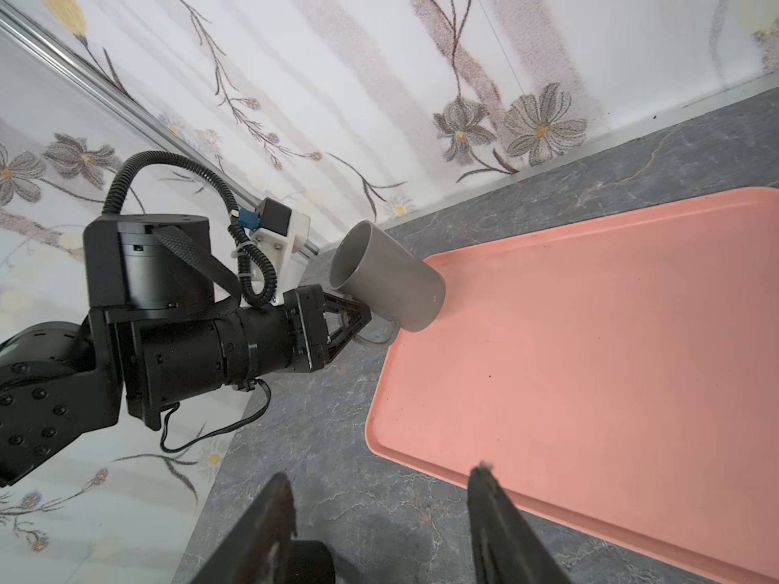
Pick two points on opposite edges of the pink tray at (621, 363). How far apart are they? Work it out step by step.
True span: about 28.0 cm
Edge pixels: (599, 536), (726, 192)
Apparent span = sqrt((726 - 599)^2 + (536 - 192)^2) = 367 px
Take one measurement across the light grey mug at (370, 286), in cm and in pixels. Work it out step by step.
True span: about 13.0 cm
Edge pixels: (333, 258), (425, 327)
Apparent span = sqrt((425 - 333)^2 + (327 - 258)^2) = 115 px
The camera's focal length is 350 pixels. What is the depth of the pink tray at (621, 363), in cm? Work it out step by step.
Distance = focal length * true span / apparent span = 350 * 28.0 / 367 = 26.7 cm
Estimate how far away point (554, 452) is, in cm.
29.2
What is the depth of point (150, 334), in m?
0.23
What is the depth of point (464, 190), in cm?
59.2
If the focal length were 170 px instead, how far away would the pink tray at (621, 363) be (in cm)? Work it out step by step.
Distance = focal length * true span / apparent span = 170 * 28.0 / 367 = 13.0 cm
